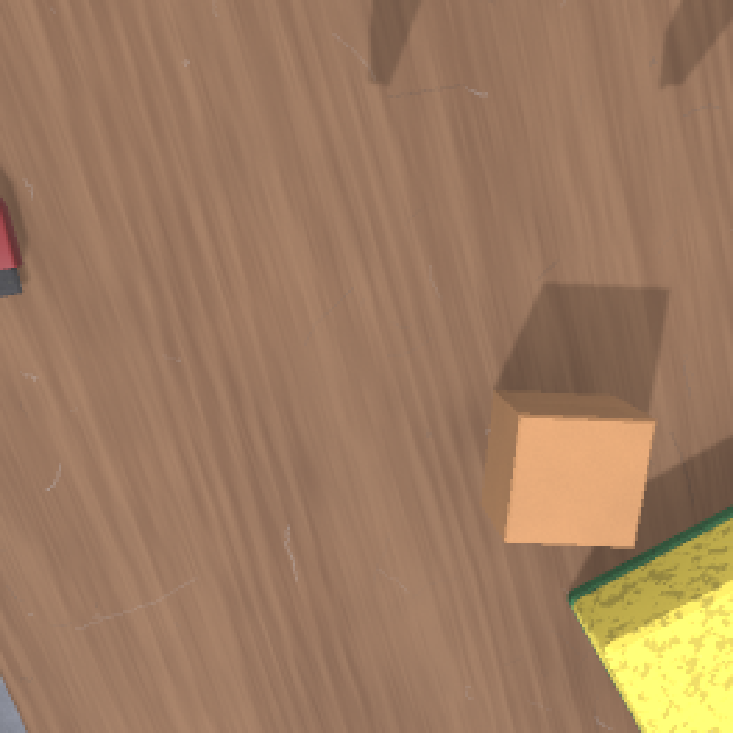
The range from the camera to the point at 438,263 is 25.2cm.
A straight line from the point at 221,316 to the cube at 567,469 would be 10.2cm long.
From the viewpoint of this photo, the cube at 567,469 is 22.8cm away.
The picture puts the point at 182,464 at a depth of 25.6cm.
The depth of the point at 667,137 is 25.2cm.
